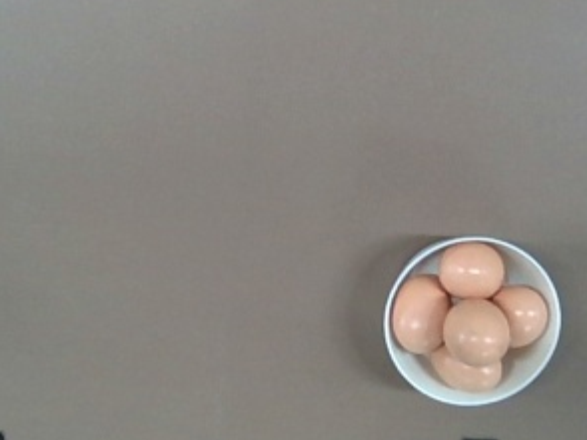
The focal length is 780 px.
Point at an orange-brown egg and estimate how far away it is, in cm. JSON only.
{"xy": [522, 305], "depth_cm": 51.3}
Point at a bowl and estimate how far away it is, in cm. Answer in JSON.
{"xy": [522, 365], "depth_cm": 52.7}
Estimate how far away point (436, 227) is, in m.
0.55
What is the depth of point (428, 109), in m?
0.54
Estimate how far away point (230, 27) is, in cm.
53.4
